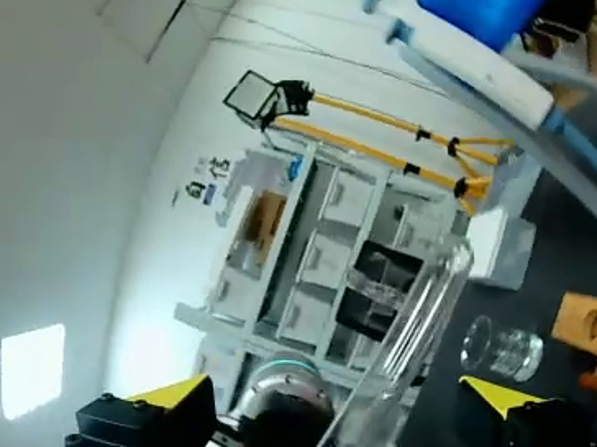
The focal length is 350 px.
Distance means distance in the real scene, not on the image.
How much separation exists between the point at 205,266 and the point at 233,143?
3.003 ft

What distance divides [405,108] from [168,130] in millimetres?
1831

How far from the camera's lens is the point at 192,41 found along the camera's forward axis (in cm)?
240.9

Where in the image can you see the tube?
(412, 338)

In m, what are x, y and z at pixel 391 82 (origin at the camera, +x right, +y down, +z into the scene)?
(0.657, -1.062, 2.361)

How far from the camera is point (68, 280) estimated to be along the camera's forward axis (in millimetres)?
1949

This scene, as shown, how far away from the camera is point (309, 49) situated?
2.488 meters

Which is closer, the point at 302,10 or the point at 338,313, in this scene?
the point at 338,313

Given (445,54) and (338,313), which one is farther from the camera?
(338,313)

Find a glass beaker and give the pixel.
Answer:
[502,349]

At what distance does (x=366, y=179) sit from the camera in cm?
215.4

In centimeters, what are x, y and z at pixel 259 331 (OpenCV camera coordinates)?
(-23.1, 61.8, 192.5)

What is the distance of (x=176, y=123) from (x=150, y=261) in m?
1.094

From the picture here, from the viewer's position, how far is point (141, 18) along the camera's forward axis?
1764 millimetres

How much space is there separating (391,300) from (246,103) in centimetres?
121.0

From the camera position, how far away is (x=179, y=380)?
93.70 inches

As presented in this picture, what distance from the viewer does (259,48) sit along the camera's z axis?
2.555 m

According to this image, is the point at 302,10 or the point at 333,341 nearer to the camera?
the point at 333,341

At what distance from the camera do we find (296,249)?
228.7 cm
